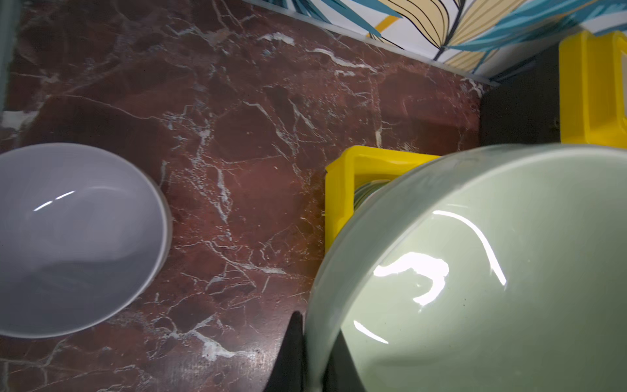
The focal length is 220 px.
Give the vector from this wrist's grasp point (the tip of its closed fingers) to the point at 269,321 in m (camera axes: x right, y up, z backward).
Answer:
(-0.060, -0.112, -0.208)

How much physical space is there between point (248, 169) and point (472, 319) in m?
0.278

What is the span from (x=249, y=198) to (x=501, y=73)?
0.609 meters

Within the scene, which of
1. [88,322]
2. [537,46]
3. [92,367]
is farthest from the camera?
[537,46]

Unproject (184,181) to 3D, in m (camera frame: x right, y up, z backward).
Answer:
(-0.166, 0.016, -0.283)

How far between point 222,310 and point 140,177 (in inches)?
7.04

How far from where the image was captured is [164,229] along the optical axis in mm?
218

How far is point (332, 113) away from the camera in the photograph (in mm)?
358

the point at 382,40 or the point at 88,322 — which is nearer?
the point at 88,322

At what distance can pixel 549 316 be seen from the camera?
115 mm

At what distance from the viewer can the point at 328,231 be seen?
12.28 inches

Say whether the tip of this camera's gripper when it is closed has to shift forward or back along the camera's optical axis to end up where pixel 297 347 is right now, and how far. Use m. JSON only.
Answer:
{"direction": "back", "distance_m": 0.022}

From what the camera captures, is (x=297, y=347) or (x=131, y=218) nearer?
(x=297, y=347)

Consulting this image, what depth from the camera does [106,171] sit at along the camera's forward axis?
0.230m

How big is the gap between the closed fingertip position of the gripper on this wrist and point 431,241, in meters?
0.077

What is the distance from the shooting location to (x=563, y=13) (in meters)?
0.364

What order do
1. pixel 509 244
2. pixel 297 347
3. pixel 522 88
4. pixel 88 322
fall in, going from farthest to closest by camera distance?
pixel 522 88 → pixel 88 322 → pixel 509 244 → pixel 297 347

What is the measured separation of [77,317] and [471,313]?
31.9 cm

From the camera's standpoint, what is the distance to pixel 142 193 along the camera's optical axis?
0.830 feet

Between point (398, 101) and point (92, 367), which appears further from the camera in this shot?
point (398, 101)

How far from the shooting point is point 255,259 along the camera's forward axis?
30.3 centimetres

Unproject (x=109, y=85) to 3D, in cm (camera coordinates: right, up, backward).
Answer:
(-24.7, 12.4, -26.6)

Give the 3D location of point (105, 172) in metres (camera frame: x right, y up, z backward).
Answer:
(-0.220, 0.023, -0.233)

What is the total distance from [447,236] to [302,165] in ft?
0.788

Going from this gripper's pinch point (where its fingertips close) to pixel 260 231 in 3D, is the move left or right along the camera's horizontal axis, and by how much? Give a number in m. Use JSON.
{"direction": "left", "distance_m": 0.073}

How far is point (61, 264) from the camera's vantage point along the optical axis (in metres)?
0.241

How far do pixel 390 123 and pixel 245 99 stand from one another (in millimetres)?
247
